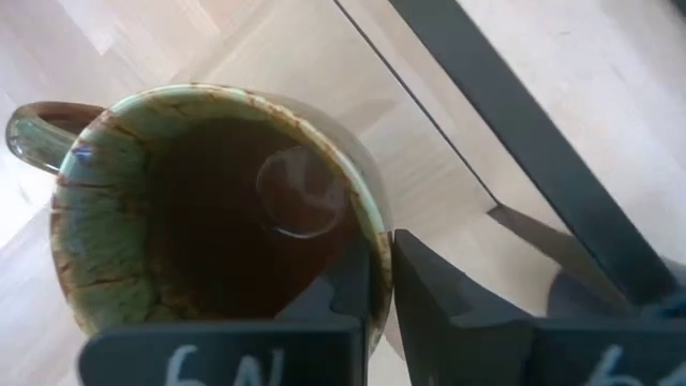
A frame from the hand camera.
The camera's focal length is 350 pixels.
**Question:** Depth check: which is nearer the camera, pixel [360, 257] or the handle @ [32, 129]?
**Answer:** Pixel [360, 257]

**Question:** Of pixel [624, 63] and pixel [160, 227], which one is farther from the camera?
**Answer:** Pixel [624, 63]

**Question:** Could you tell me how far apart the handle @ [32, 129] and pixel [411, 107] really are?
**Answer:** About 17.4 cm

**Question:** Which is closer to where the photo was taken from, pixel [180, 49] or pixel [411, 107]?
**Answer:** Pixel [411, 107]

**Question:** Is pixel [643, 73] further back in the scene than pixel [270, 285]? Write 1 for yes and 0 for no.
**Answer:** 1

